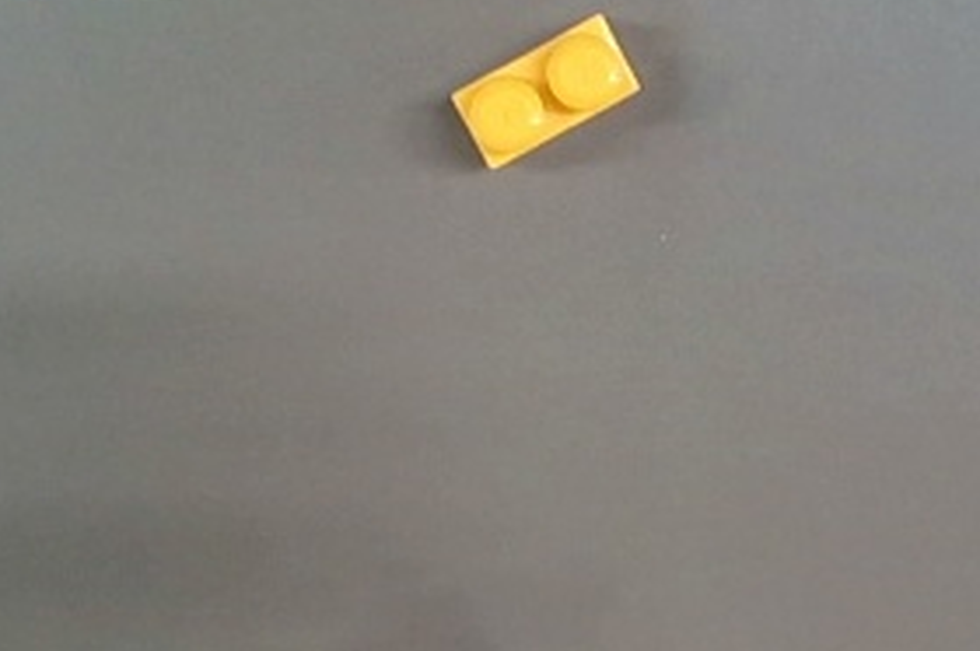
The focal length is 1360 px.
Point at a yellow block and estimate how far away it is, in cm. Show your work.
Position in the image: (537, 96)
Opposite edges: (474, 132), (620, 51)
Apparent span = sqrt((620 - 474)**2 + (132 - 51)**2) = 167 px
True span ~ 5.9 cm
Depth = focal length * true span / apparent span = 1360 * 5.9 / 167 = 48.0 cm
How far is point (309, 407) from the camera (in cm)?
55.4
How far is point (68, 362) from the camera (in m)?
0.542
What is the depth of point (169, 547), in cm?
56.5
